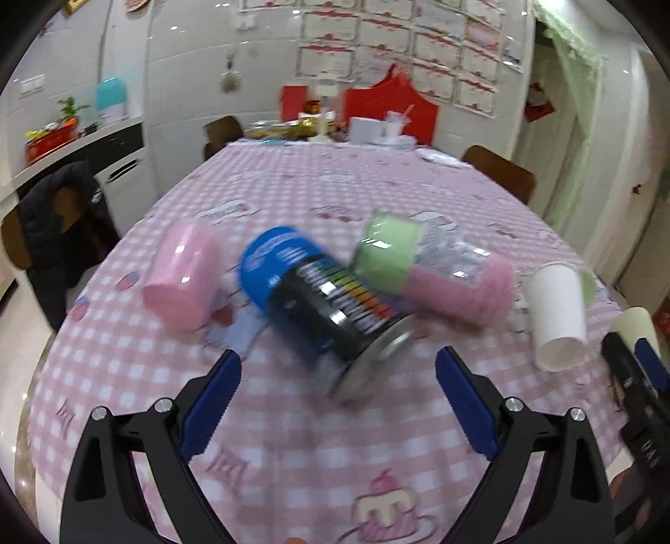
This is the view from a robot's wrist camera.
The pink checked tablecloth @ column 292, row 439 has a depth from the camera of 12.7 centimetres.
The camera depth at point column 460, row 138 is 115.3 centimetres.
The distance separating the pink cup @ column 181, row 280 and the pink checked tablecloth @ column 292, row 439 is roughly 12.1 centimetres.
Of point column 174, row 318 and point column 448, row 433, the one farther from the camera is point column 174, row 318.
A straight line from point column 460, row 138 to point column 174, row 318 would be 150.9 centimetres long.
